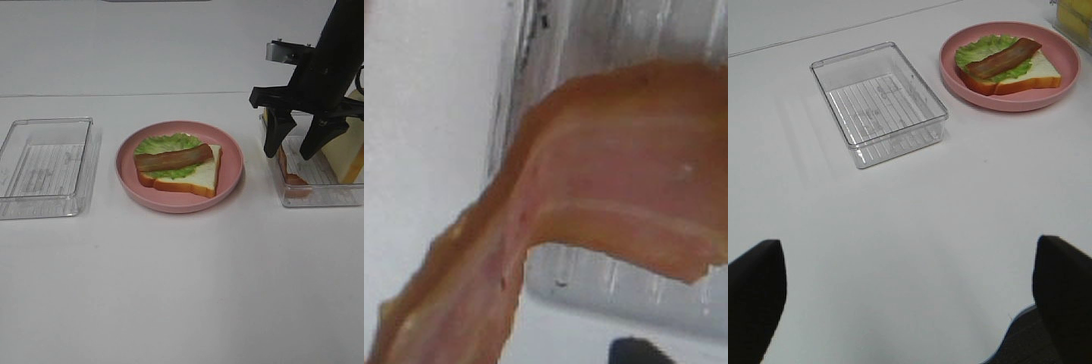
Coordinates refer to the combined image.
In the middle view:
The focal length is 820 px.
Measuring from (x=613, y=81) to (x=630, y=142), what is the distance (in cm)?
1.4

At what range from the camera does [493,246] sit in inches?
5.26

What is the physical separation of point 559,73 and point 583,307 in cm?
6.0

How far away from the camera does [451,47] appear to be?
19.2 cm

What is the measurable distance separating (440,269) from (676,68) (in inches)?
3.30

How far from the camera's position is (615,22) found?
18.6 centimetres

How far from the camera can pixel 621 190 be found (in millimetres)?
185

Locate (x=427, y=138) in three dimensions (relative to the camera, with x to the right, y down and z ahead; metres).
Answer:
(-0.029, -0.011, 0.200)

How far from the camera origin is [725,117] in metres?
0.183

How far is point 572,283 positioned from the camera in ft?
0.684

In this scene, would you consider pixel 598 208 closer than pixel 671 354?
Yes

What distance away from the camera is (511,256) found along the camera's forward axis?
0.143m

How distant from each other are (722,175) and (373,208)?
0.278 ft

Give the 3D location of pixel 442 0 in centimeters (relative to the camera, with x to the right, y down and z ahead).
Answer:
(-2.4, -4.2, 18.8)

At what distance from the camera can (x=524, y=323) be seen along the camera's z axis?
21.4 cm

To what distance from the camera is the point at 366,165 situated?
203 mm

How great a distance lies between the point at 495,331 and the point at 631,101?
61mm

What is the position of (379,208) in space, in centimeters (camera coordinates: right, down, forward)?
(-4.2, 0.7, 20.7)

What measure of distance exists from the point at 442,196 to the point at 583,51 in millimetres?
50
